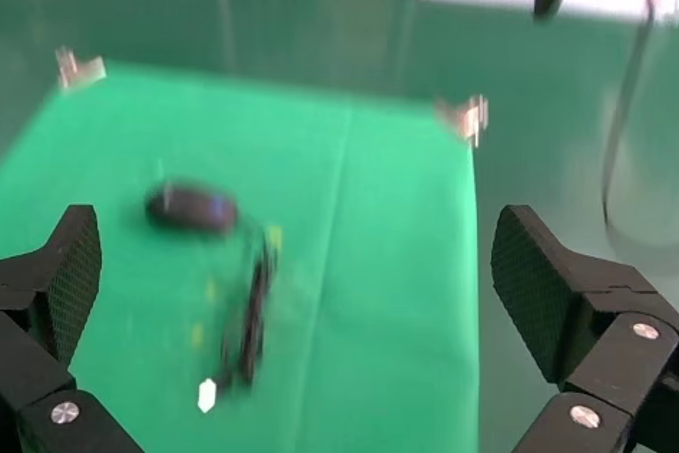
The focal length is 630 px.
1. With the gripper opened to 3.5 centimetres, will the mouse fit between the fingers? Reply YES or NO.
NO
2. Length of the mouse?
I make the mouse about 10.3 centimetres.
